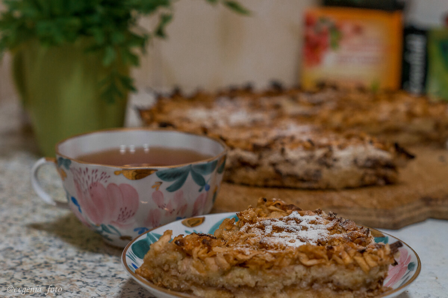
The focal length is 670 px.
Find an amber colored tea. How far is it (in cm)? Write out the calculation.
Position in the image: (143, 157)
Endpoints: (76, 158), (210, 155)
Apparent size = √((210 − 76)² + (158 − 155)²) = 134 px
Physical size ≈ 8.7 cm
Distance = focal length × physical size ÷ apparent size = 670 × 8.7 ÷ 134 = 43.5 cm
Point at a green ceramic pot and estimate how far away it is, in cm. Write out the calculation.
Position in the image: (64, 91)
Endpoints: (18, 49), (112, 127)
Apparent size = √((112 − 18)² + (127 − 49)²) = 122 px
Physical size ≈ 9.9 cm
Distance = focal length × physical size ÷ apparent size = 670 × 9.9 ÷ 122 = 54.4 cm
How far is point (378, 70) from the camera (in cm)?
79.5
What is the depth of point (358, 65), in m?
0.80
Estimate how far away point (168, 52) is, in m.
0.89
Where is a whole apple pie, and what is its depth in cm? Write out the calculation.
Position in the image: (306, 132)
Endpoints: (145, 121), (447, 137)
Apparent size = √((447 − 145)² + (137 − 121)²) = 302 px
Physical size ≈ 25.6 cm
Distance = focal length × physical size ÷ apparent size = 670 × 25.6 ÷ 302 = 56.8 cm
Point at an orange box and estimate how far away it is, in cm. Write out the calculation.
Position in the image: (352, 48)
Endpoints: (304, 47), (401, 48)
Apparent size = √((401 − 304)² + (48 − 47)²) = 97 px
Physical size ≈ 11.5 cm
Distance = focal length × physical size ÷ apparent size = 670 × 11.5 ÷ 97 = 79.4 cm
